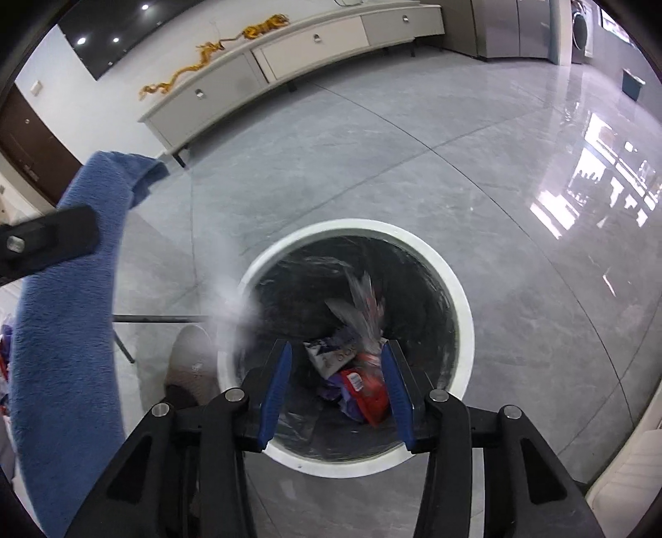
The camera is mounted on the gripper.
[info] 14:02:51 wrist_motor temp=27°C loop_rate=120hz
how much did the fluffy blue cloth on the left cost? can't tell from a photo
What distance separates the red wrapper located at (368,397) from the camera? Roughly 11.6 inches.
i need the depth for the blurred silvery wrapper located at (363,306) Roughly 12.9 inches.
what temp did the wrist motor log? the wrist motor logged 27°c.
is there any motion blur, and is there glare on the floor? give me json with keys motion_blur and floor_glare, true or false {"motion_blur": true, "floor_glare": true}
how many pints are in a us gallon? 8 pints
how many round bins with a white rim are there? just one
